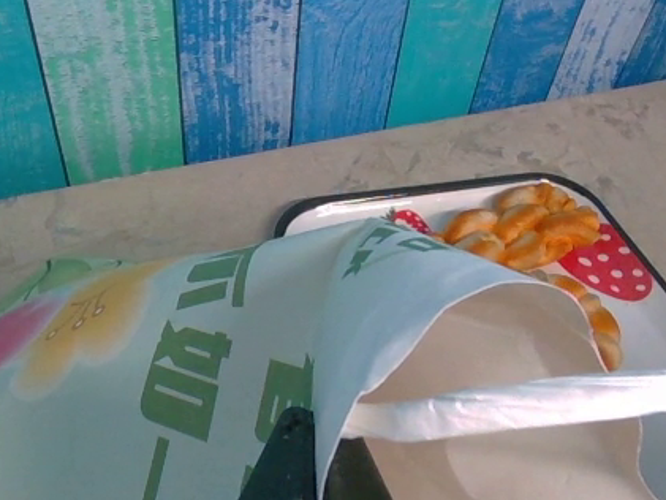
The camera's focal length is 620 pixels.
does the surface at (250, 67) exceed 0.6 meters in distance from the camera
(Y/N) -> N
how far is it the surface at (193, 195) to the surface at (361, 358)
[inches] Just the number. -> 15.8
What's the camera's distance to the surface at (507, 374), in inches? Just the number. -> 4.6
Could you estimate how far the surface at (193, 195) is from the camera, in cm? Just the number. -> 47.2
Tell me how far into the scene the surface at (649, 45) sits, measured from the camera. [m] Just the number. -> 0.652
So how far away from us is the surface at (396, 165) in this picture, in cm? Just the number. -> 52.5
